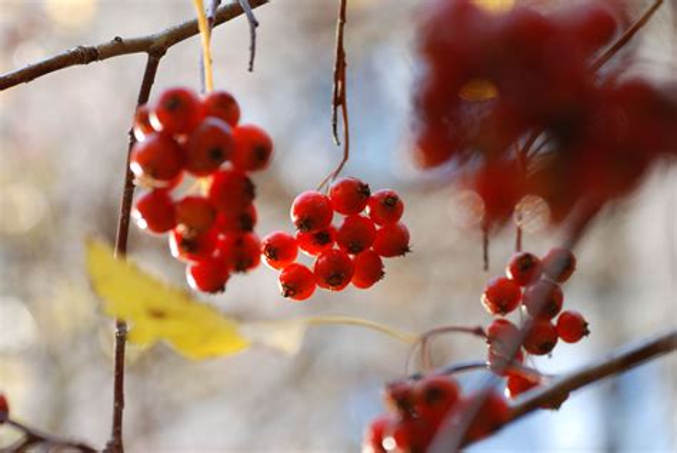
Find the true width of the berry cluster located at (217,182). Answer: 0.022 metres
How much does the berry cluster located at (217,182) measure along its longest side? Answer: 0.033 metres
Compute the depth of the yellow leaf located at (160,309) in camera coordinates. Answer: 0.215 metres
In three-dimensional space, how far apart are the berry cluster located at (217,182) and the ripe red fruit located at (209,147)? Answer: 0.007 metres
